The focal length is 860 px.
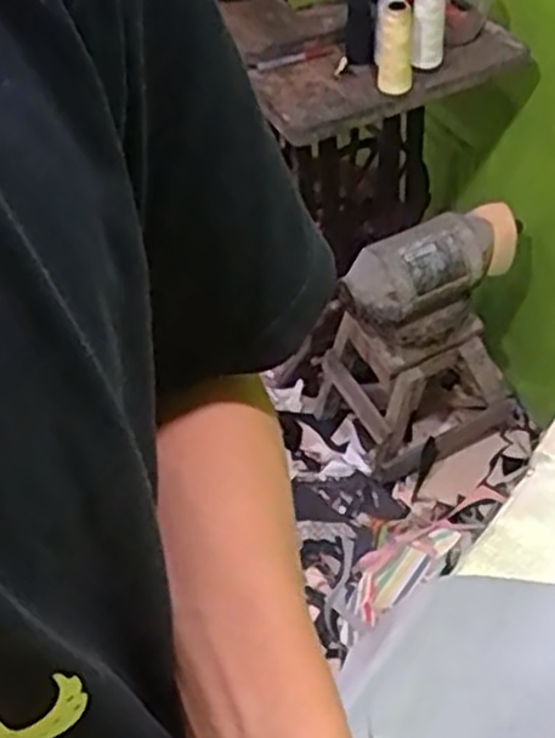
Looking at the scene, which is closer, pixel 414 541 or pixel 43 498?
pixel 43 498

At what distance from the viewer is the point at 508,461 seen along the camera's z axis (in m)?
1.582

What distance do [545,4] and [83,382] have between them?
1231 millimetres

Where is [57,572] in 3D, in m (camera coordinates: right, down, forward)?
(-0.065, 0.061, 0.260)

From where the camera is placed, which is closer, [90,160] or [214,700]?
[90,160]

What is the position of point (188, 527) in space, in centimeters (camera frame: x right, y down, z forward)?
(-3.5, 6.3, 34.5)

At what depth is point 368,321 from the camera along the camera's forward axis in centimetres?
136.2

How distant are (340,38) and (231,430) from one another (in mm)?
976

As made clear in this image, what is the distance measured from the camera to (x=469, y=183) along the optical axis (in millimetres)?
1544

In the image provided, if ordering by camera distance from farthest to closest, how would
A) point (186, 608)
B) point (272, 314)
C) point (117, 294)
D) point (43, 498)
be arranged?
point (272, 314), point (186, 608), point (117, 294), point (43, 498)

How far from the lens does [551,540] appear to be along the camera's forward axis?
72.6 cm

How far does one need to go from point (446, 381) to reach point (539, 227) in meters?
0.397

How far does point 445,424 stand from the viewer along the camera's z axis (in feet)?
5.467

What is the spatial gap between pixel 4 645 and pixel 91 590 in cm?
3.6

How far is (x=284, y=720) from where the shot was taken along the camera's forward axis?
278 mm

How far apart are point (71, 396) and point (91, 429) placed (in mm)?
14

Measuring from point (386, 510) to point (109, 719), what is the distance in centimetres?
127.8

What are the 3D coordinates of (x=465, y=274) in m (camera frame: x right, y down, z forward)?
(0.279, -0.138, 1.274)

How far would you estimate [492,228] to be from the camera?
51.62 inches

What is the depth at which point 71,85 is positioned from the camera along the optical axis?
0.248m

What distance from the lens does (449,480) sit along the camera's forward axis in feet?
5.204

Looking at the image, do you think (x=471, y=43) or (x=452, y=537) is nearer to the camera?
(x=471, y=43)

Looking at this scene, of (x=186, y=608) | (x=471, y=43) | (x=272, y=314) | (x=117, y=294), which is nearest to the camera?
(x=117, y=294)
